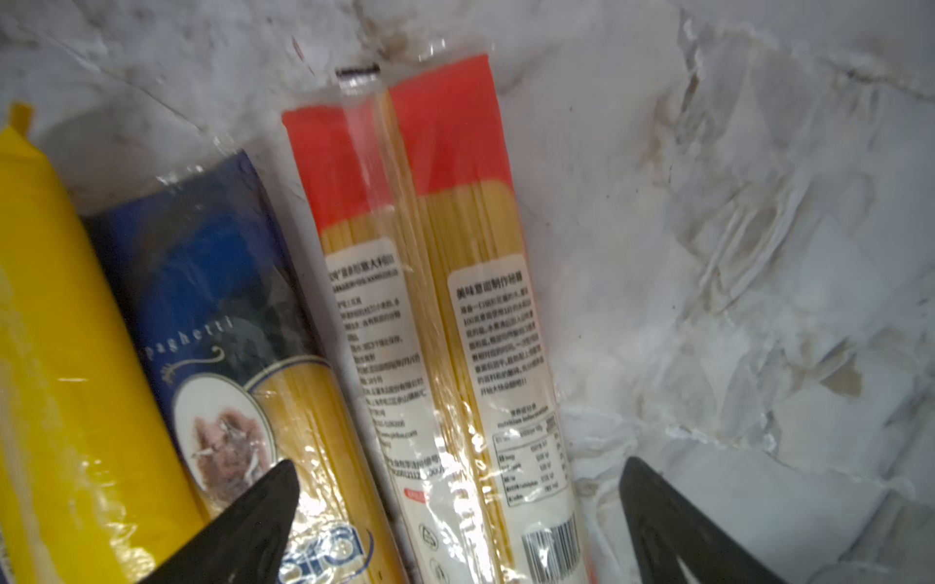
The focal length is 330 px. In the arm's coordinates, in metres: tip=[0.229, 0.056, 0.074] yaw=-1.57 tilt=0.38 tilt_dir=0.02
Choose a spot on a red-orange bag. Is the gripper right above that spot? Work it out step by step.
Red-orange bag: at (445, 304)
Where the gripper would land: (462, 412)
Gap right in the image ≈ -0.007 m
Gap up in the image ≈ 0.042 m
Image right, in the arm's axes = (cos(yaw), sin(yaw)) = (cos(-1.57), sin(-1.57)) = (0.001, -1.000)
Image up, in the arm's axes = (-sin(yaw), cos(yaw)) = (1.000, 0.001)
Move = gap right * image right + gap up * image up = -0.007 * (0.001, -1.000) + 0.042 * (1.000, 0.001) = (0.042, 0.007) m
New position = tip + move = (0.229, 0.056) + (0.042, 0.007) = (0.271, 0.063) m
Distance to move = sqrt(0.042^2 + 0.007^2) = 0.043 m
Lined up (within 0.02 m)? 0.043 >= 0.02, so no
